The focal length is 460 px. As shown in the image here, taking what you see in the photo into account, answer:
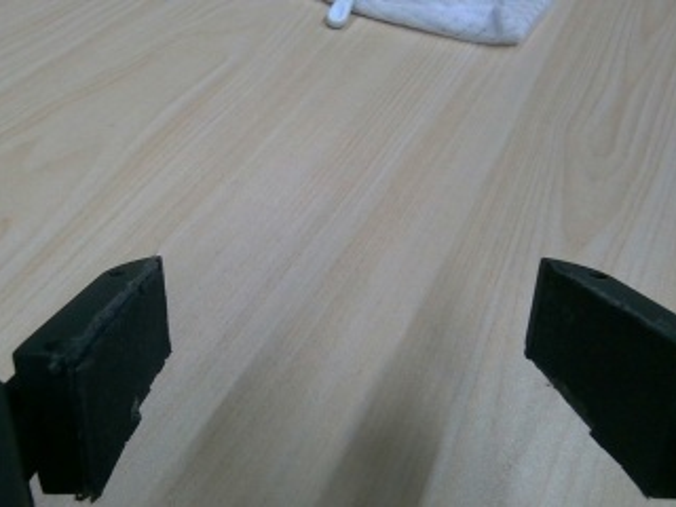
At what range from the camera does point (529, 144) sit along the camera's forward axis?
19.2 centimetres

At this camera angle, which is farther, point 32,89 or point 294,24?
point 294,24

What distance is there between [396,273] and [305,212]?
3.8 centimetres

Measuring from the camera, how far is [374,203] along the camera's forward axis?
0.167 m

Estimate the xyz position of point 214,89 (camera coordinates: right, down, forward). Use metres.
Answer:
(-0.053, -0.070, 0.191)

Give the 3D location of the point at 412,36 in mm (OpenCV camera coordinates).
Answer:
(36, -106, 226)

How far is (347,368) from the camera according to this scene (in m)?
0.133

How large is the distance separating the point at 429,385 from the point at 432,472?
0.90 inches

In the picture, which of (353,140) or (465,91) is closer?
(353,140)

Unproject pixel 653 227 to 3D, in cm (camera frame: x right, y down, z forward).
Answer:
(11.6, -1.0, 17.5)

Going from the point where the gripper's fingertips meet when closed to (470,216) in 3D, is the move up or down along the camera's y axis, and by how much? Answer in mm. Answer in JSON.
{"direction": "up", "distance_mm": 21}

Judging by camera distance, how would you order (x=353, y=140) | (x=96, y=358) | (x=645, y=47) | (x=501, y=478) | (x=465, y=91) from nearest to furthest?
(x=96, y=358), (x=501, y=478), (x=353, y=140), (x=465, y=91), (x=645, y=47)

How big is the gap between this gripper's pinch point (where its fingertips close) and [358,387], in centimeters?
3.5

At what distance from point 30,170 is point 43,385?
0.431 feet

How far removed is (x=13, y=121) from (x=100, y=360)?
155 mm

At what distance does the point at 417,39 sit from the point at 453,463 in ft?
0.625

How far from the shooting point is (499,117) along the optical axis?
0.200 m

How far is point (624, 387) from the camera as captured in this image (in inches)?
2.96

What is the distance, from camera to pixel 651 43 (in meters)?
0.244

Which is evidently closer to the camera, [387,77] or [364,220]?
[364,220]

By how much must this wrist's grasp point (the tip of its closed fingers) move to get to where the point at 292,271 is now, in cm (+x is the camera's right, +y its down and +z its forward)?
(-1.7, -0.2, 3.4)

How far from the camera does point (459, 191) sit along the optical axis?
0.573 feet

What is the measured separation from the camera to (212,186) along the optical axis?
0.535ft

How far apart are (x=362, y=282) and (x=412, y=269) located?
0.018 metres

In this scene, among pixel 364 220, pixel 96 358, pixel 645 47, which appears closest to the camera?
pixel 96 358

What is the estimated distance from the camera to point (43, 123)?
0.171 metres

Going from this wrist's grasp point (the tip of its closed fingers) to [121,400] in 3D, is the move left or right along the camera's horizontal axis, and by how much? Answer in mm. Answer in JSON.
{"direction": "left", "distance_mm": 37}
